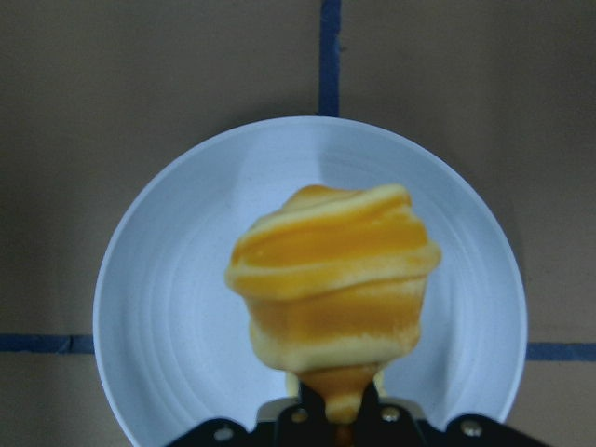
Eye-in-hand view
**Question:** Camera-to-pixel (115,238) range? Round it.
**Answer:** 20 cm

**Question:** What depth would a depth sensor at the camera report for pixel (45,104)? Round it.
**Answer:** 22 cm

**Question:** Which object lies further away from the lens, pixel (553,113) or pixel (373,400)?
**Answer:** pixel (553,113)

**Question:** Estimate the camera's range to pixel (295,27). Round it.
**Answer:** 21 cm

